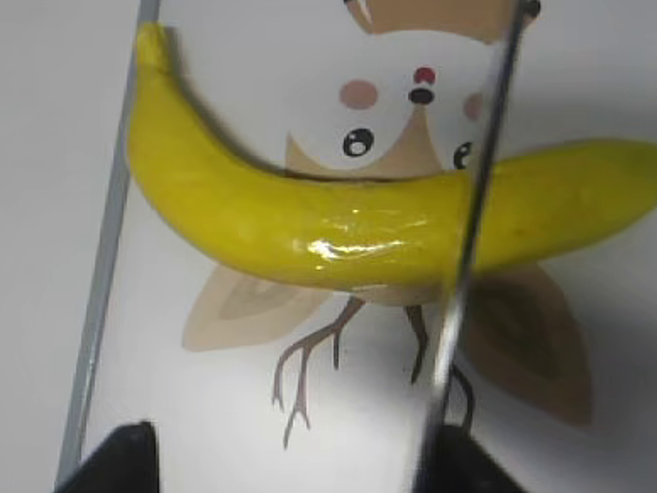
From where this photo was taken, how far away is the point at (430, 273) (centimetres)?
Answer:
Roughly 25.8 cm
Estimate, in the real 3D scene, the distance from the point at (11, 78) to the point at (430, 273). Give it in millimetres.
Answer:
Roughly 184 mm
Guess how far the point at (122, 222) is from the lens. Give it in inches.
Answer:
Roughly 12.0 in
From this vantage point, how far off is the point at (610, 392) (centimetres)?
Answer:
Roughly 27.5 cm
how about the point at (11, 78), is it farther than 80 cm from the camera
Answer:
No
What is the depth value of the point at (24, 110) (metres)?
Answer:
Roughly 0.320 m
